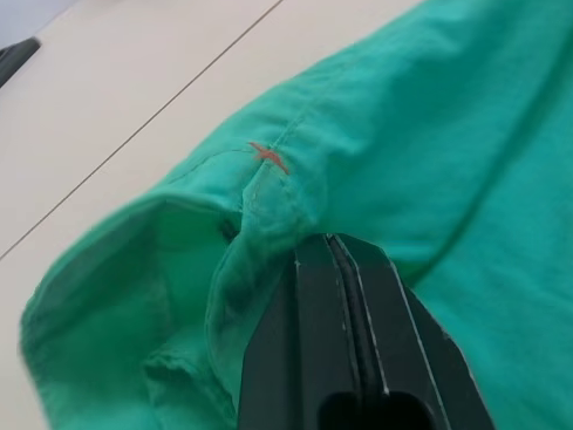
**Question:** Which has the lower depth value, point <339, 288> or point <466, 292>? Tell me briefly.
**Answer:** That's point <339, 288>.

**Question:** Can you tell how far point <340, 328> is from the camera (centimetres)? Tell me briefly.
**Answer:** 6.4 cm.

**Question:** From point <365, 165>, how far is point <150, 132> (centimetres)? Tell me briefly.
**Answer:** 20.4 cm

